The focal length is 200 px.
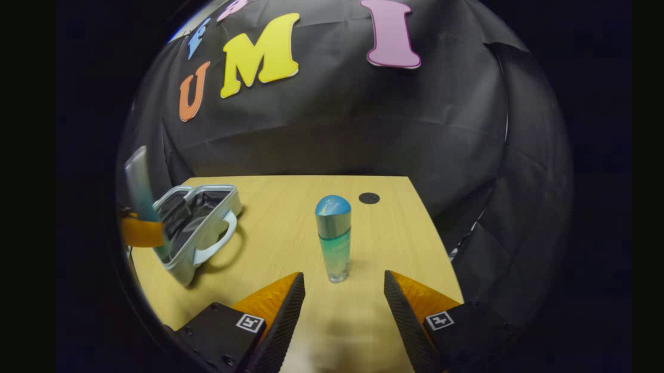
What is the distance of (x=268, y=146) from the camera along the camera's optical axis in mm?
695

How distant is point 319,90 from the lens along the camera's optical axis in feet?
1.90

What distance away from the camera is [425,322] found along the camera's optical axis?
62 millimetres

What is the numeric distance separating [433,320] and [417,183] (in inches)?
28.03

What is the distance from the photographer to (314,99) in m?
0.59

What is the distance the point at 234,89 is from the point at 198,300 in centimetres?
73.2

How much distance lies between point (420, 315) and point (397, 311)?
3.0cm

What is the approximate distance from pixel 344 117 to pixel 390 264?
519 millimetres

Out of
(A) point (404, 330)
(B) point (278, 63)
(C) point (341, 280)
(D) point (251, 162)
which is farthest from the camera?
(D) point (251, 162)

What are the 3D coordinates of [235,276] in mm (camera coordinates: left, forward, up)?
(177, 290, -178)

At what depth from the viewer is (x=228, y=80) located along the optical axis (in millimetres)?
558

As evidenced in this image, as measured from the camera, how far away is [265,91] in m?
0.58

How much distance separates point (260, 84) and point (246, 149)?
0.28 meters

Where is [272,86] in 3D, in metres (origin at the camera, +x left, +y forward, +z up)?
(0.202, 0.573, 0.392)

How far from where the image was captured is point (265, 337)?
0.188ft

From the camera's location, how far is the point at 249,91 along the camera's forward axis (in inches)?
23.10

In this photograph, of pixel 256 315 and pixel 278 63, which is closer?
pixel 256 315

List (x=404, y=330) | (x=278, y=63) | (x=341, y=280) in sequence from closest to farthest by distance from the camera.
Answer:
(x=404, y=330)
(x=341, y=280)
(x=278, y=63)

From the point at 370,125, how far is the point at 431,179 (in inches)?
12.90

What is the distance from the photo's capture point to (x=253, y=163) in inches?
28.95

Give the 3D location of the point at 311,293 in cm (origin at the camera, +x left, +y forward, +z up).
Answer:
(3.4, 26.5, -18.7)

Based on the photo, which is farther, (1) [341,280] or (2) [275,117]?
(2) [275,117]
